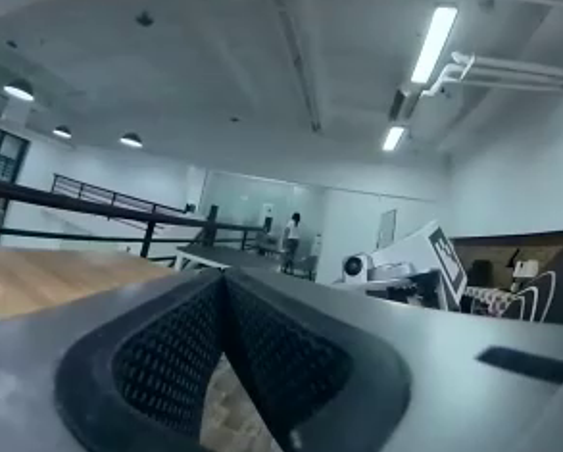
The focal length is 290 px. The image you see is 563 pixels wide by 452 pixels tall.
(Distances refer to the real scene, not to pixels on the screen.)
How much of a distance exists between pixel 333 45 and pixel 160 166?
400.5 centimetres

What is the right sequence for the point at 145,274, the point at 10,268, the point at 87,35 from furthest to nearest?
the point at 87,35 > the point at 145,274 > the point at 10,268

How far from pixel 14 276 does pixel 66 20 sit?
3777 mm

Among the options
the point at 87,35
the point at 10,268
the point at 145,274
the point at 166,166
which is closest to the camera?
the point at 10,268

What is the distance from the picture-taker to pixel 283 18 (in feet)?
8.493

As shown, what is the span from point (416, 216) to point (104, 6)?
6.296m

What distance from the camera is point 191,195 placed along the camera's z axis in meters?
5.560

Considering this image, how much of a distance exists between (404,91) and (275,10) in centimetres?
169.2

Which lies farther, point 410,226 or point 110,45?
point 410,226

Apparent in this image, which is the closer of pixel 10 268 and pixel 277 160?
pixel 10 268

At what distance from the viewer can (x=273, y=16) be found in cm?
256.7

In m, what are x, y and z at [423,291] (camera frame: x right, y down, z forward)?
(0.112, 0.055, 0.238)

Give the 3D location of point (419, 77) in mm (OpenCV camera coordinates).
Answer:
(1486, -1394, 2669)

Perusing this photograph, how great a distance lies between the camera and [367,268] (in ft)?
0.922

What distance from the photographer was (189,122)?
5.269 m

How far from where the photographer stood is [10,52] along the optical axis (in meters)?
2.972

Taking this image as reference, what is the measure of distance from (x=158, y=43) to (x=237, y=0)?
1455 millimetres

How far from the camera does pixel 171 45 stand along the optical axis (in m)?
3.144

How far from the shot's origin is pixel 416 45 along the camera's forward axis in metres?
2.796

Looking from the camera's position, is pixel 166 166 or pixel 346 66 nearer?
pixel 346 66

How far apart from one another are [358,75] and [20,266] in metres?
4.099

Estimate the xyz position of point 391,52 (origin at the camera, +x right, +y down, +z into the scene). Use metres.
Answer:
(1.400, -1.928, 3.025)

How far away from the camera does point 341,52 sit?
3168 mm
